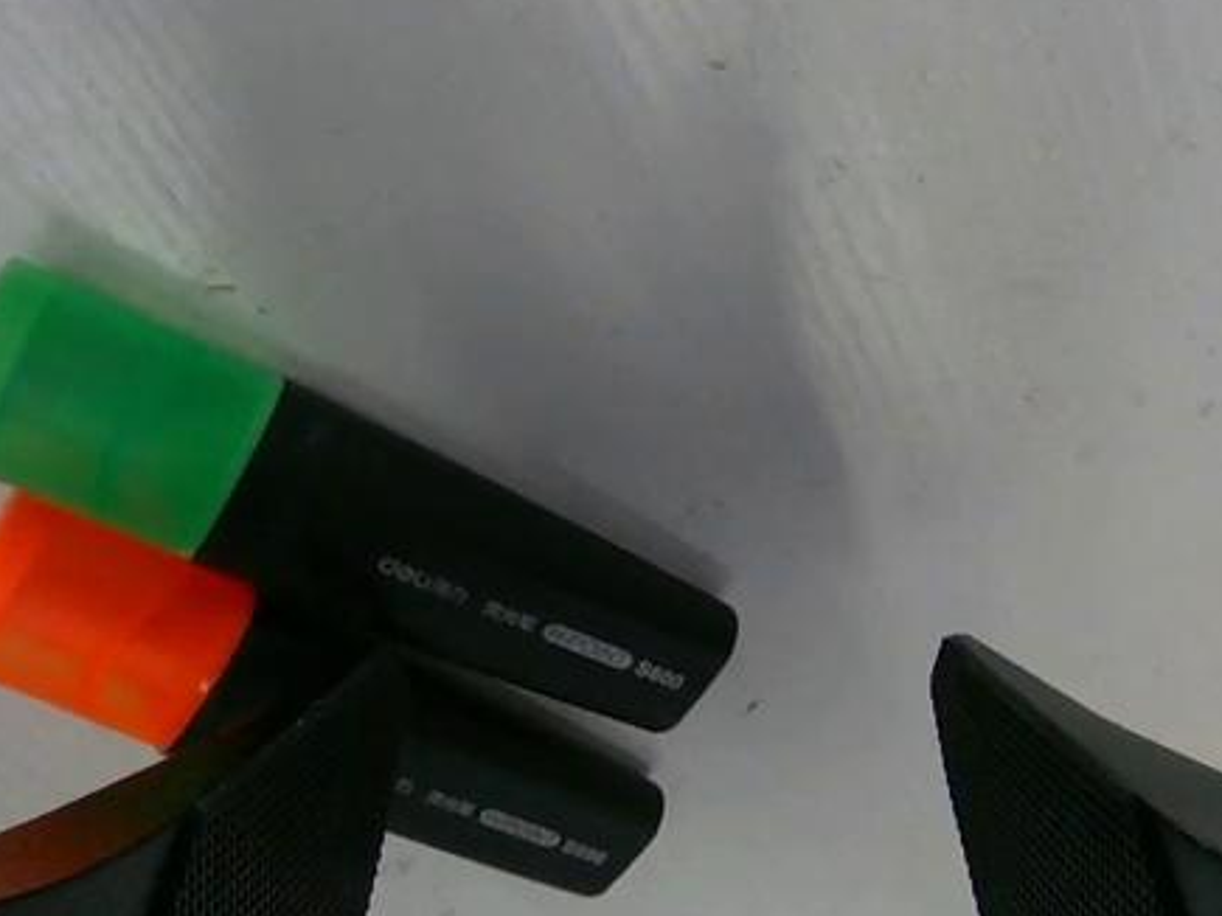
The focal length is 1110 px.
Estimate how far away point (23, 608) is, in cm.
13.4
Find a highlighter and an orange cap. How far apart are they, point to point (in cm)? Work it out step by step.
Highlighter: at (80, 403), depth ≈ 12.2 cm
Orange cap: at (80, 616), depth ≈ 13.5 cm
Offset in the image plane ≈ 2.6 cm
Depth offset = 13.5 − 12.2 = 1.3 cm
Total distance = √(offset in the image plane² + depth offset²) = √(2.6² + 1.3²) = 2.9 cm
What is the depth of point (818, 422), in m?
0.157
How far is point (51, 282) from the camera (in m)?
0.122
